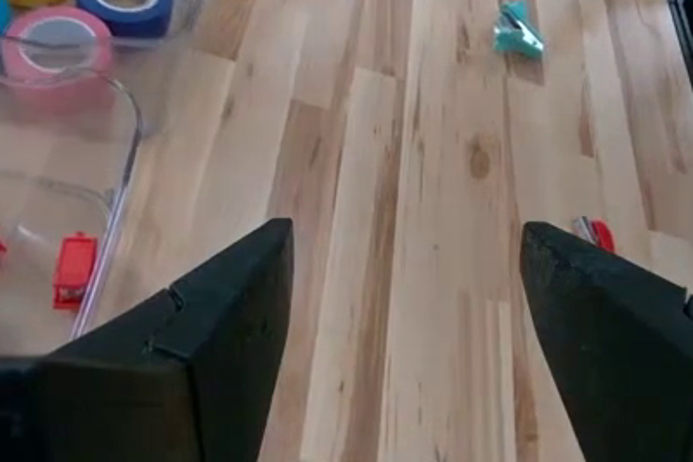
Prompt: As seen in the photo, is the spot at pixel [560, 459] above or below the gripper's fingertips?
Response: In the photo, the spot at pixel [560, 459] is below the gripper's fingertips.

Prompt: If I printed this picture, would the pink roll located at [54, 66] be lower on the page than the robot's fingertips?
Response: No.

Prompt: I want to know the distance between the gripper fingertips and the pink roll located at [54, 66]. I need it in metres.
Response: I'd put it at 0.314 metres.

